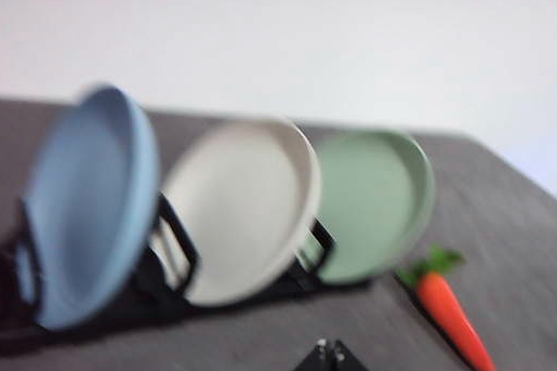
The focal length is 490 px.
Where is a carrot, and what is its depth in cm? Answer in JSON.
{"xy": [424, 278], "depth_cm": 59.3}
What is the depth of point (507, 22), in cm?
104.8
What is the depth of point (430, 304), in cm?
57.3
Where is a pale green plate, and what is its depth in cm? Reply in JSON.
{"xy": [379, 187], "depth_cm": 58.0}
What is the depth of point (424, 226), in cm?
76.1
